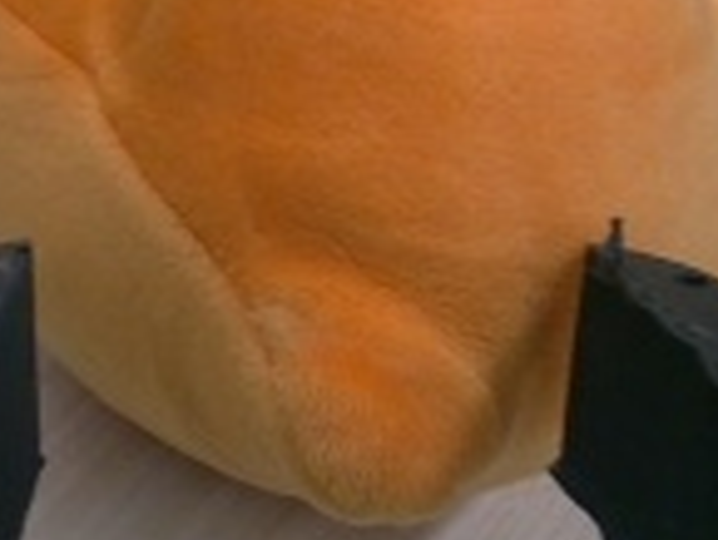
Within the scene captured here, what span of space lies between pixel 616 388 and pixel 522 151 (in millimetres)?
27

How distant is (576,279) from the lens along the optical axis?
4.12 inches

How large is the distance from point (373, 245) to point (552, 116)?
0.076 ft

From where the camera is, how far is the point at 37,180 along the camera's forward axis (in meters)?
0.10

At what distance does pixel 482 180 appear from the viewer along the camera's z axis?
0.363 ft

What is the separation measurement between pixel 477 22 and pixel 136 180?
3.9 centimetres

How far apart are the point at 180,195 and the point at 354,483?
3.6 cm

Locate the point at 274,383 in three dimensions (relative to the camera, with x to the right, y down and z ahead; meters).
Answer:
(-0.009, 0.012, 0.114)

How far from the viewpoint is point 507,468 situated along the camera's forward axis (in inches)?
4.41

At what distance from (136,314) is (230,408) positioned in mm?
19

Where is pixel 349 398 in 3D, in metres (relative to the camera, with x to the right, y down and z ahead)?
(-0.001, 0.014, 0.115)

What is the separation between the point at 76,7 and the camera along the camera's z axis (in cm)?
11.5

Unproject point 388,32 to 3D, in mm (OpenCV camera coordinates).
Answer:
(3, -24, 111)

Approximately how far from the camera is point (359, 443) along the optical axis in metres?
0.12

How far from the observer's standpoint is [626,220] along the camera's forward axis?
10.8 cm

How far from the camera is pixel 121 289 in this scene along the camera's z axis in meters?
0.10

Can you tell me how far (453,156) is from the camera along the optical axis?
0.375 feet

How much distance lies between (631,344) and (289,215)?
0.126 feet
